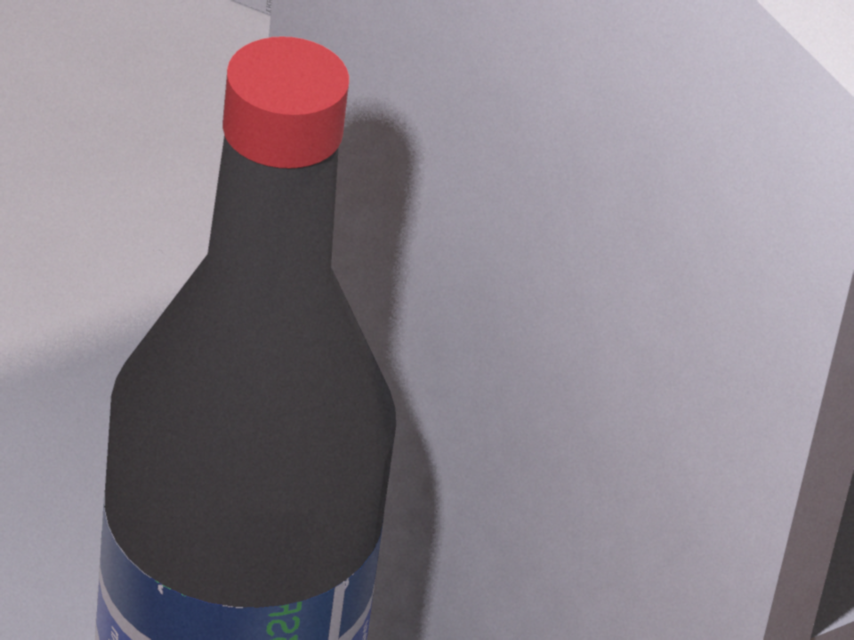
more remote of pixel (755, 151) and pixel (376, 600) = pixel (376, 600)
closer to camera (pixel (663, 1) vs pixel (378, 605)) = pixel (663, 1)
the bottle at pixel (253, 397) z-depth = 96.2 cm
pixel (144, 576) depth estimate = 100.3 cm
